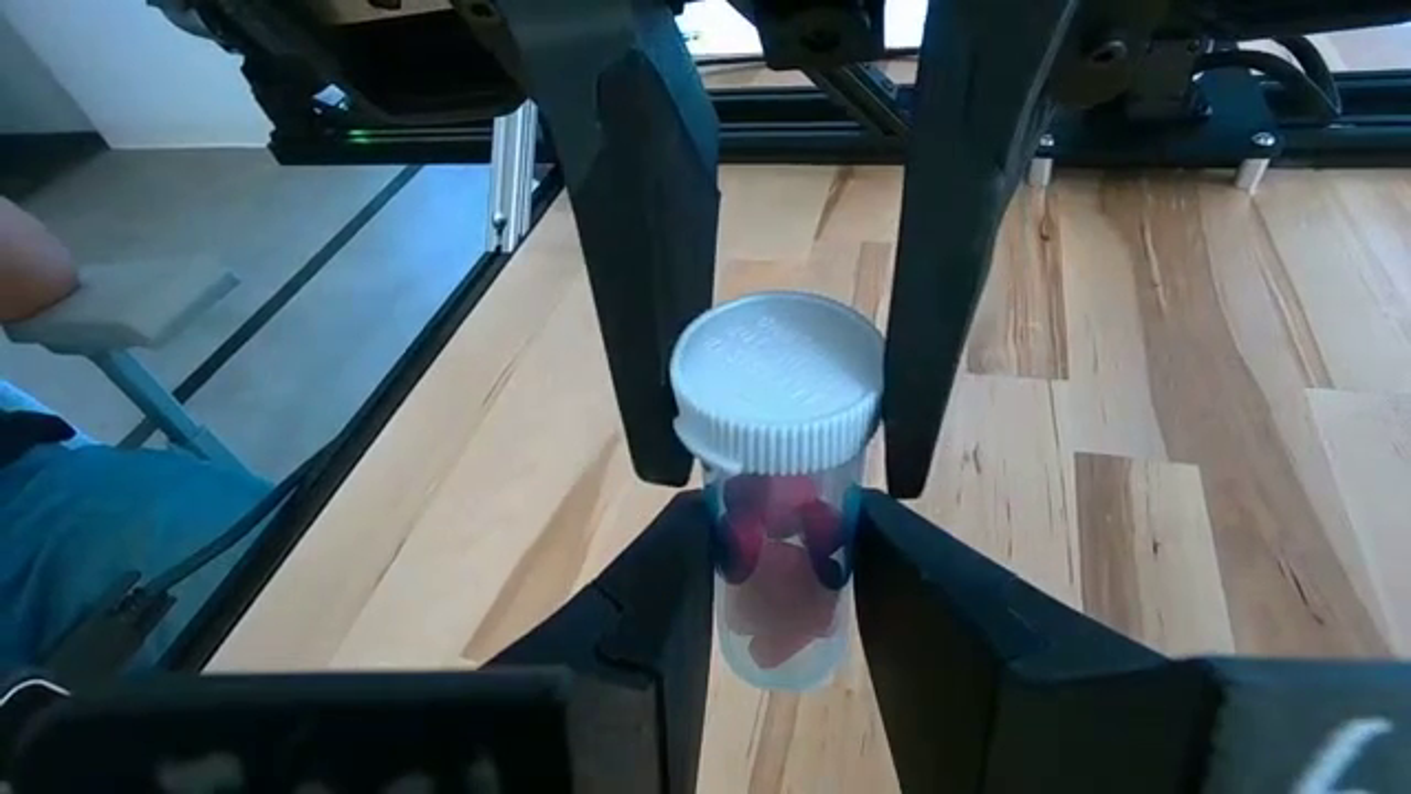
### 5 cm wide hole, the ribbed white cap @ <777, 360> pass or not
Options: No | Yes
Yes

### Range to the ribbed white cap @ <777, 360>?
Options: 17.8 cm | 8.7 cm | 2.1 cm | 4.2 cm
8.7 cm

